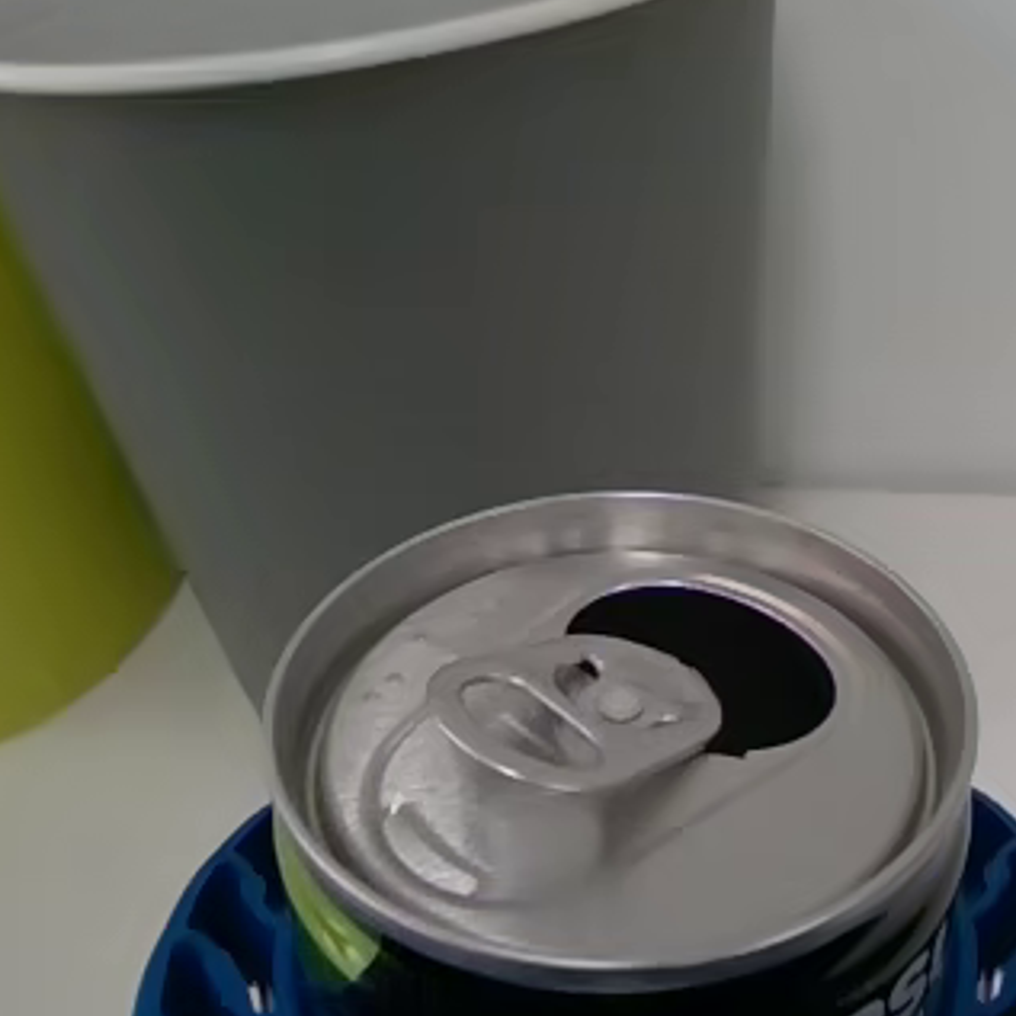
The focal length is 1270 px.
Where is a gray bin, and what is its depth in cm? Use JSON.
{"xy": [325, 232], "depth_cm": 23.8}
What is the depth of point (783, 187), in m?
0.420
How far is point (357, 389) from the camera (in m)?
0.262
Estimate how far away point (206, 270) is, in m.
0.245
